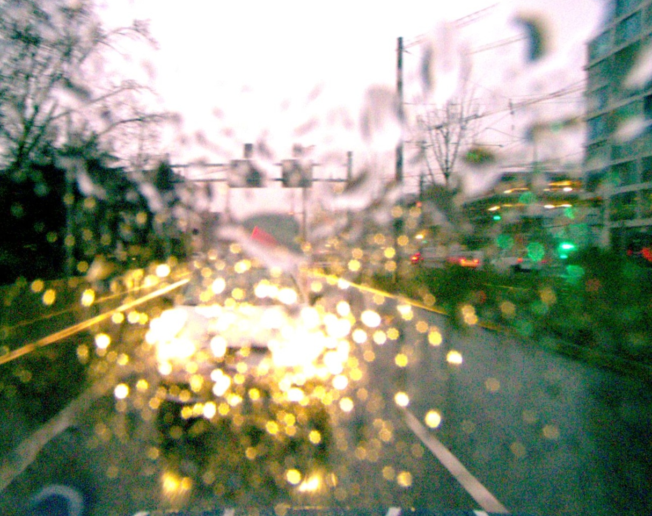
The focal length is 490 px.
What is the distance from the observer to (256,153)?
29833 millimetres

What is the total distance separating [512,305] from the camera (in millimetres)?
14618

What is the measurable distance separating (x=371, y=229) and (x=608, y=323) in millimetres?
15063

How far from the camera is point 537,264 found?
108 feet

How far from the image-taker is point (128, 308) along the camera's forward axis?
13.3 m

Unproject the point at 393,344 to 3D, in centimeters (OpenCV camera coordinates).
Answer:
(105, 148, 877)

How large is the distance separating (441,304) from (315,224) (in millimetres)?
31836

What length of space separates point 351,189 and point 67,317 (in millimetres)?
21500

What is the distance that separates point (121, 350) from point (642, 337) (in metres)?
8.83

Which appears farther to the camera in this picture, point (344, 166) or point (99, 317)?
point (344, 166)

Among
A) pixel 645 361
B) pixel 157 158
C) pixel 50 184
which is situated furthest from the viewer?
pixel 157 158

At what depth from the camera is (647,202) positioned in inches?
2256

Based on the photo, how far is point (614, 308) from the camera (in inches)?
552

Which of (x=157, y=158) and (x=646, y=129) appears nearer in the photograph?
(x=157, y=158)

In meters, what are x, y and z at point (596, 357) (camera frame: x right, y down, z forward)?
(3.53, 1.35, 7.46)

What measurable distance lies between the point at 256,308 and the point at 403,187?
1519cm

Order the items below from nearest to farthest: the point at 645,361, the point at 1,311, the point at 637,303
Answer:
the point at 645,361 < the point at 1,311 < the point at 637,303

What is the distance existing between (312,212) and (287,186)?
15.4m

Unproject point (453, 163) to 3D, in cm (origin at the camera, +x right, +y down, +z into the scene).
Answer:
(367, -288, 1605)

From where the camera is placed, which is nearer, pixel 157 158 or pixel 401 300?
pixel 401 300

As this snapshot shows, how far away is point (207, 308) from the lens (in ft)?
20.5

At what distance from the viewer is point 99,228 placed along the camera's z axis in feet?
65.0

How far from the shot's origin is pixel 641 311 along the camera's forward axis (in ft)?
43.8
